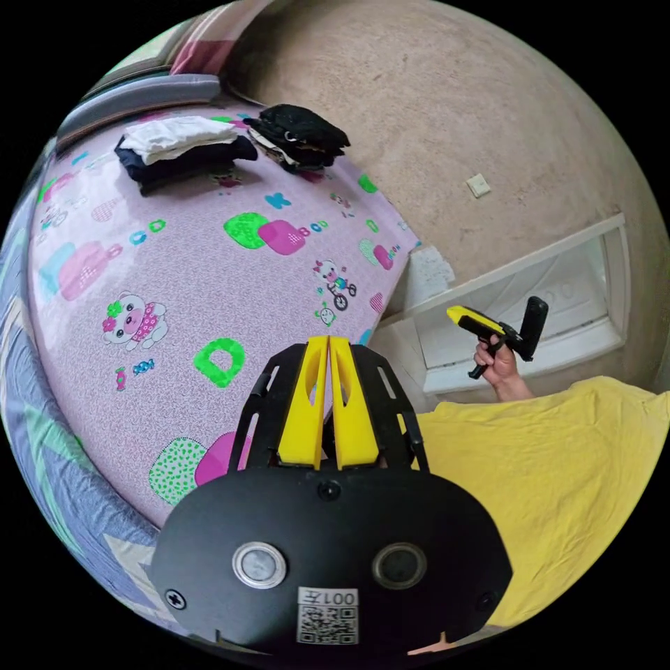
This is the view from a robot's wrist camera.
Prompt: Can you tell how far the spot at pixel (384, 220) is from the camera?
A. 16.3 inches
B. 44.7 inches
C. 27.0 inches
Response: B

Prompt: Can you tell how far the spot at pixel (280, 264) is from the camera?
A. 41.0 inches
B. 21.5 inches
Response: B

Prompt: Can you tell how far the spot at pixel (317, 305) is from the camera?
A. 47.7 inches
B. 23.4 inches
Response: B

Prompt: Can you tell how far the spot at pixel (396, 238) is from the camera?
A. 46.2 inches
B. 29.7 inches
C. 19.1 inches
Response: A

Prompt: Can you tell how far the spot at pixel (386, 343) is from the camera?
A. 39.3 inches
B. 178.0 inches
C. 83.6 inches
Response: C

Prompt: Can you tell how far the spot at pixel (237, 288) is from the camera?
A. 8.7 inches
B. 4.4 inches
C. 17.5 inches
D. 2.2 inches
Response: C

